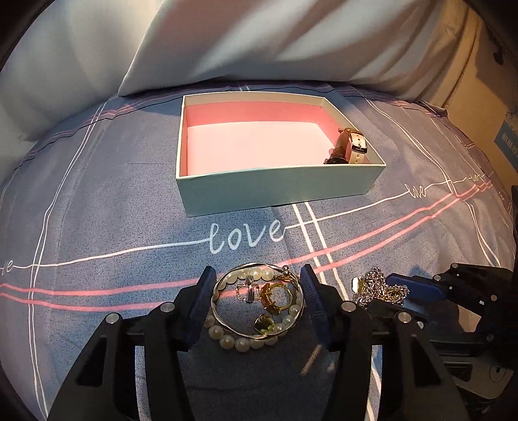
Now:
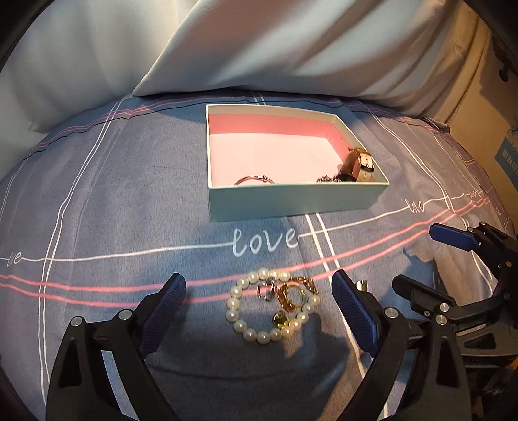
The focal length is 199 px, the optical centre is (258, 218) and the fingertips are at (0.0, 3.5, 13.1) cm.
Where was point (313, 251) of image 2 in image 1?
[301, 245]
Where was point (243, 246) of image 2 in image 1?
[220, 242]
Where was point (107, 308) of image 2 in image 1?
[87, 312]
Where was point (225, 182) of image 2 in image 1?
[197, 172]
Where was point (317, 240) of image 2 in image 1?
[306, 231]
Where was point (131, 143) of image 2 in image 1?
[113, 143]
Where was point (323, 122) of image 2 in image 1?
[311, 106]
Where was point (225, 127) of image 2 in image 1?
[203, 118]
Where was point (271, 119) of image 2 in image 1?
[253, 105]
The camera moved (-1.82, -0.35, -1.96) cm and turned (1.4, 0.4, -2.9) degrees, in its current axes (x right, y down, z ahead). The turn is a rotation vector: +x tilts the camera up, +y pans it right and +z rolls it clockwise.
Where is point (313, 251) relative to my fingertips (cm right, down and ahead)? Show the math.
In image 1: (301, 245)
Lens distortion: small
Without the rotation = (301, 245) rotated by (-1.4, -0.4, 2.9) degrees = (298, 252)
Shift in x = 298 - 313 = -15 px
Pixels from centre = 298 - 258 = 40 px
Depth = (focal length * move right - pixels from centre * move ahead) / shift = (199 * (-1.82) - 40 * (-1.96)) / (-15) = (-362.18 - (-78.4)) / (-15) = -283.78 / (-15) = 18.9 cm
Right of the camera ~ 5.4 cm
Down from the camera ~ 3.3 cm
From the fingertips = (right, down, depth) - fingertips = (5.4, 3.3, 18.9) - (0.0, 3.5, 13.1) = (5.4, -0.2, 5.8) cm
Between the fingers? no
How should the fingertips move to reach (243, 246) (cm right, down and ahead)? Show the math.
In image 1: (220, 242)
Lens distortion: small
Without the rotation = (220, 242) rotated by (-1.4, -0.4, 2.9) degrees = (217, 245)
Shift in x = 217 - 243 = -26 px
Pixels from centre = 217 - 258 = -41 px
Depth = (focal length * move right - pixels from centre * move ahead) / shift = (199 * (-1.82) - (-41) * (-1.96)) / (-26) = (-362.18 - 80.36) / (-26) = -442.54 / (-26) = 17.0 cm
Right of the camera = (x - centre x) * depth / focal length = (243 - 258) * 17.0 / 199 = -1.3 cm
Down from the camera = (y - centre y) * depth / focal length = (246 - 218) * 17.0 / 199 = 2.4 cm
From the fingertips = (right, down, depth) - fingertips = (-1.3, 2.4, 17.0) - (0.0, 3.5, 13.1) = (-1.3, -1.1, 3.9) cm
Between the fingers? no
